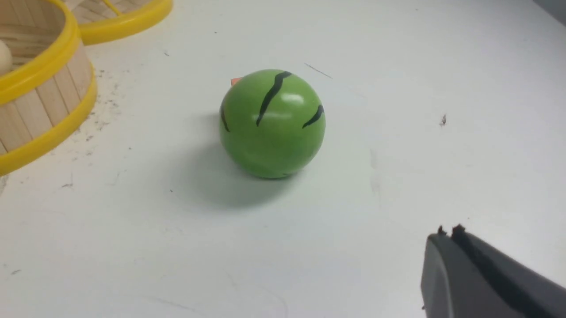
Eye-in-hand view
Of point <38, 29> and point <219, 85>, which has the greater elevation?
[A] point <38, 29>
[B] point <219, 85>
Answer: A
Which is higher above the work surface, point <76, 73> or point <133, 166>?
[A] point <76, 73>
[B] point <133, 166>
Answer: A
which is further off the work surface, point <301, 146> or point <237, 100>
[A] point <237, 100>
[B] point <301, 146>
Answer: A
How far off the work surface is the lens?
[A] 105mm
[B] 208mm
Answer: B
